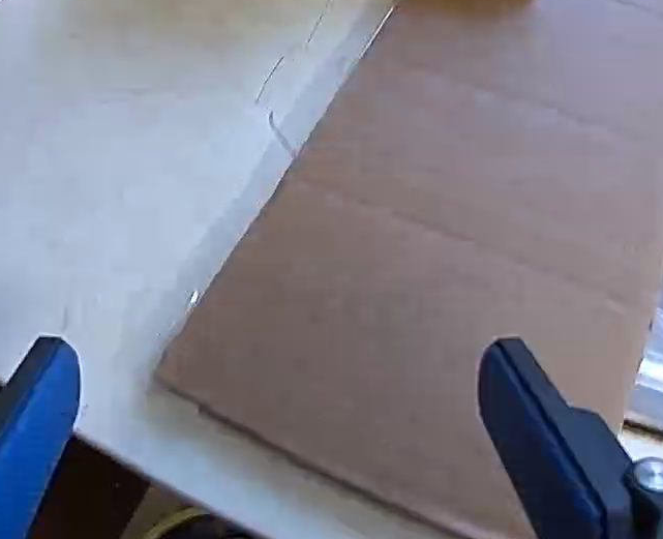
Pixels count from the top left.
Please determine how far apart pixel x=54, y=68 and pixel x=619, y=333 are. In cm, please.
31.4 cm.
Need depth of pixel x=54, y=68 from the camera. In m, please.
0.320 m.
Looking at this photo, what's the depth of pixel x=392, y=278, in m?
0.238 m.
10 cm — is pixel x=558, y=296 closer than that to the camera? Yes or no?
No.
